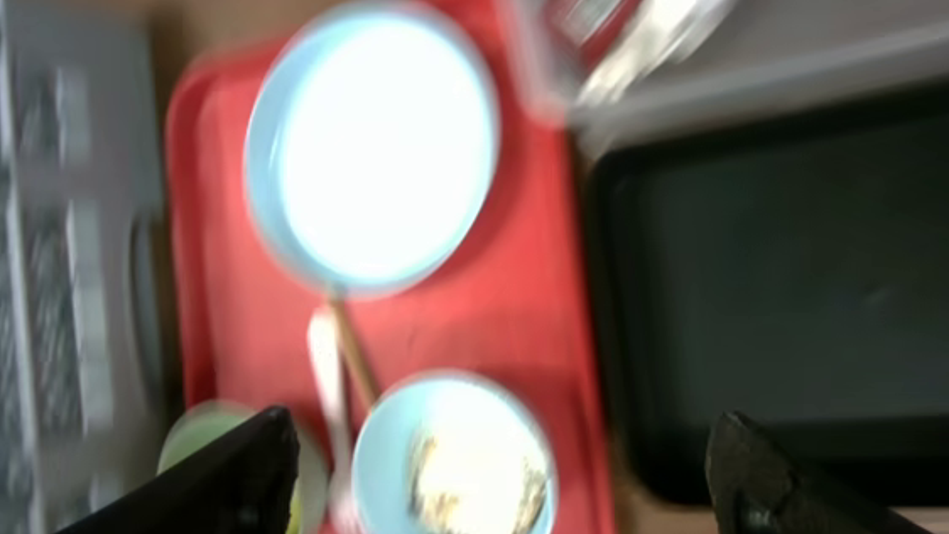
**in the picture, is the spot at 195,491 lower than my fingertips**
Yes.

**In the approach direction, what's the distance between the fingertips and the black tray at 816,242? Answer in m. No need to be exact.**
Approx. 0.19 m.

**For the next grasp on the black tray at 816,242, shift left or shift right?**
For the black tray at 816,242, it's right.

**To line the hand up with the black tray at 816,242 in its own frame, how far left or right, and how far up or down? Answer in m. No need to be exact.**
It's 0.16 m right and 0.05 m down.

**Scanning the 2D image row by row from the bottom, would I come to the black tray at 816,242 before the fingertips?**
No.

